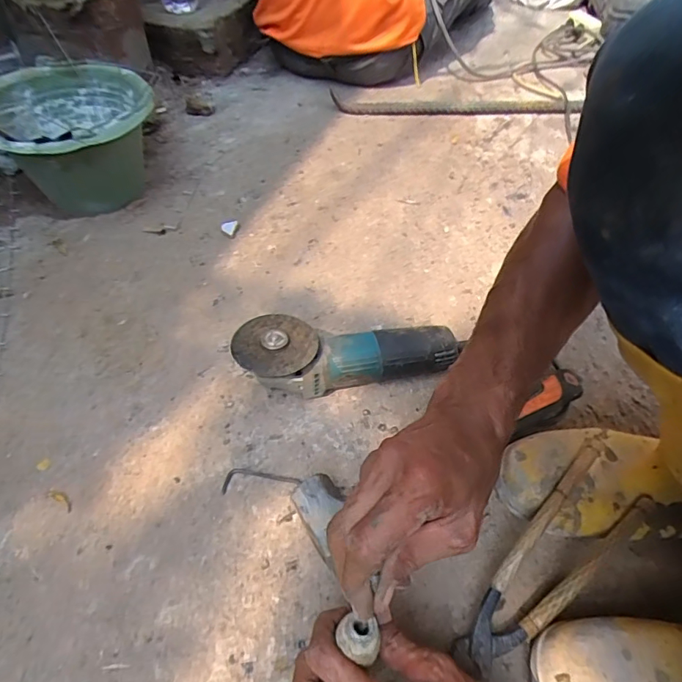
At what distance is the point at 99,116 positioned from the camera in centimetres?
84.6

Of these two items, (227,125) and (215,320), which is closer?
(215,320)

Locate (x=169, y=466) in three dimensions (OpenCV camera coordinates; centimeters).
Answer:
(-19.0, 14.0, 51.5)

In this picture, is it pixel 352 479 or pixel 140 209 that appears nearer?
pixel 352 479

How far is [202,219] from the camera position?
812mm

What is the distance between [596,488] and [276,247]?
0.560m

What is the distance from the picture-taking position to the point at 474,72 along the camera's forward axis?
1.318m

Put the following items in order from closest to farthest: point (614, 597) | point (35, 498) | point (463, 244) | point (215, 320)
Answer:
1. point (614, 597)
2. point (35, 498)
3. point (215, 320)
4. point (463, 244)

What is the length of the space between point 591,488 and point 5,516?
0.593m

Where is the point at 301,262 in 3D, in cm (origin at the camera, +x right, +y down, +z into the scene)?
(-6.2, -12.6, 73.7)

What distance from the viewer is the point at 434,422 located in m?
0.312

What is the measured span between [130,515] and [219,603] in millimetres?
134

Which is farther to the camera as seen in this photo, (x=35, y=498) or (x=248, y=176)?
(x=248, y=176)

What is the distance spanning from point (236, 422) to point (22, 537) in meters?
0.236

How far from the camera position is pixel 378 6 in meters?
1.042

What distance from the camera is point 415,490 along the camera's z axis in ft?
0.831

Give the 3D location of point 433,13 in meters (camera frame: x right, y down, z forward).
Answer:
(0.231, -0.814, 1.152)

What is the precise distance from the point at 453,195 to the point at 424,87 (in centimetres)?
53.2

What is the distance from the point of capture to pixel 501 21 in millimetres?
1613

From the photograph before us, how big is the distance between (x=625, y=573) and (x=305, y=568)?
31.6 centimetres

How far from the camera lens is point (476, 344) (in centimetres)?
35.5

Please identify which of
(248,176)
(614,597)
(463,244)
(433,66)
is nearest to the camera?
(614,597)

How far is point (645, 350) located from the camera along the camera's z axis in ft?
0.910
